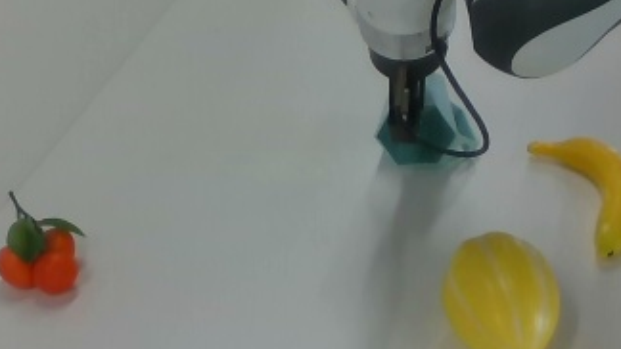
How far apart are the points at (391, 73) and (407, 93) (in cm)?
3.5
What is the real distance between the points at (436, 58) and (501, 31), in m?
0.177
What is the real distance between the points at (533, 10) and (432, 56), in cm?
19.1
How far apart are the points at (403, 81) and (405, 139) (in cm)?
7.7
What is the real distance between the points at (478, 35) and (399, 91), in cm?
19.8
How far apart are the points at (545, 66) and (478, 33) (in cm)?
5.8
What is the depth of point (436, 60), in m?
1.079
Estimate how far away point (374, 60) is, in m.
1.095
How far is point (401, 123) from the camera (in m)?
1.113
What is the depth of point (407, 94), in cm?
111.5
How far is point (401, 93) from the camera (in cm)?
111.6
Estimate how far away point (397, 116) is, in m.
1.109
